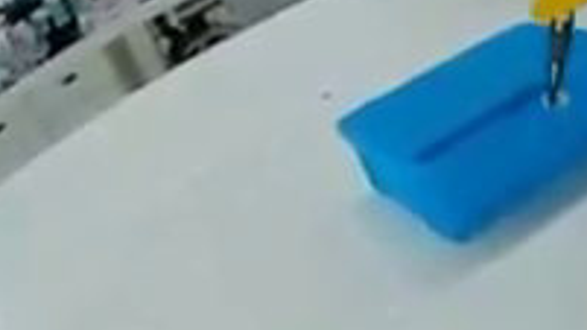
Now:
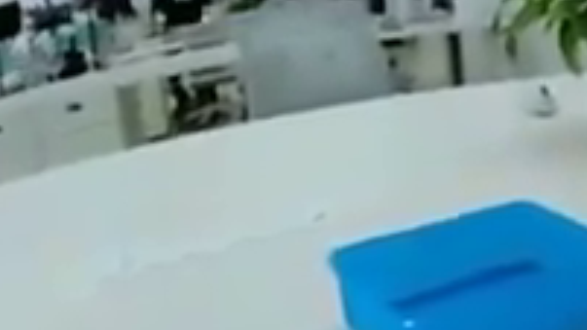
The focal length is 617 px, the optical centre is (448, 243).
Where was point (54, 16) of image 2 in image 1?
[23, 4]
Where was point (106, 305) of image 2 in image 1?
[139, 244]
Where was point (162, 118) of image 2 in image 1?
[158, 59]
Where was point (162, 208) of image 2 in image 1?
[173, 138]
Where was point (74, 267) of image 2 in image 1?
[101, 221]
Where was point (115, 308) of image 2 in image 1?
[148, 244]
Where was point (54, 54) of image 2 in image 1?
[35, 39]
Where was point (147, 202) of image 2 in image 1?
[158, 138]
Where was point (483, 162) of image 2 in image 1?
[478, 3]
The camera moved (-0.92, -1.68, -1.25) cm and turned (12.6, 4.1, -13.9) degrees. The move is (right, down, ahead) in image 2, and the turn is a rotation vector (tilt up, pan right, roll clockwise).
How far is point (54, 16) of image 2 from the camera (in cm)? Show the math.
Match in image 1: (23, 4)
Lens distortion: too large to triangulate
Depth ~ 439.6 cm
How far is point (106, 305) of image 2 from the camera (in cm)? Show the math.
Match in image 1: (139, 244)
Lens distortion: too large to triangulate
Depth ~ 46.5 cm
